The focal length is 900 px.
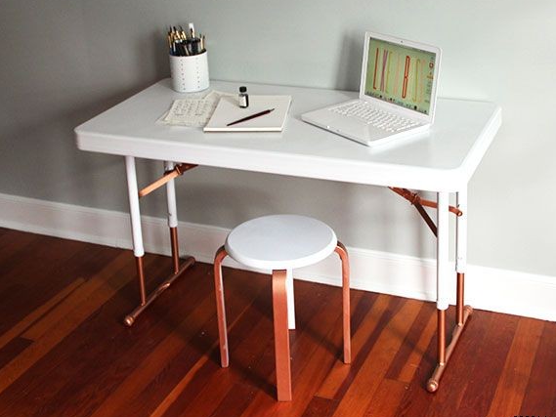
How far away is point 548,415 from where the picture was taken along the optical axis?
8.22 feet

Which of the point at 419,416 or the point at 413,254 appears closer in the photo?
the point at 419,416

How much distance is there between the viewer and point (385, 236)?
3.08 m

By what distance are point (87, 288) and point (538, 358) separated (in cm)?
160

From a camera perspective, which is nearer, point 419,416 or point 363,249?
point 419,416

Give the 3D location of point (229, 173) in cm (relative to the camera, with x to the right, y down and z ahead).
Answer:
(-18, -13, 326)

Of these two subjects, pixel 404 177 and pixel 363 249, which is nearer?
pixel 404 177

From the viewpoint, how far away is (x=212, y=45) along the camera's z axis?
308 centimetres

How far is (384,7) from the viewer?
2776mm

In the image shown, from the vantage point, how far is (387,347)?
2.85m

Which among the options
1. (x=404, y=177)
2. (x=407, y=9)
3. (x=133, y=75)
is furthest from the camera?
(x=133, y=75)

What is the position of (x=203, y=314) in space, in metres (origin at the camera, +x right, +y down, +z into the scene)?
(-0.25, 0.36, 3.08)

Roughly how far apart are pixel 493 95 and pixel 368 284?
0.82 metres

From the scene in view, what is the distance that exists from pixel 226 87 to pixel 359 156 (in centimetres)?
80

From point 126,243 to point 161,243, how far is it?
0.16 meters

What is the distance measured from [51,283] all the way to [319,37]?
1.35 m

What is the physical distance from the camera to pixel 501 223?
2.91 meters

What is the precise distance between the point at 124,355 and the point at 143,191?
527 millimetres

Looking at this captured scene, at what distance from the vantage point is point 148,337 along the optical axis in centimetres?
296

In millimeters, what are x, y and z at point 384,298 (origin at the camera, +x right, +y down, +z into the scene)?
(371, 313, 3127)

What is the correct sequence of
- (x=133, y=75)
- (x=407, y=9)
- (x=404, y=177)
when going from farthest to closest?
1. (x=133, y=75)
2. (x=407, y=9)
3. (x=404, y=177)

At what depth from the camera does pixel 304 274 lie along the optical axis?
3.26m

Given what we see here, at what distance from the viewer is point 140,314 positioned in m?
3.09
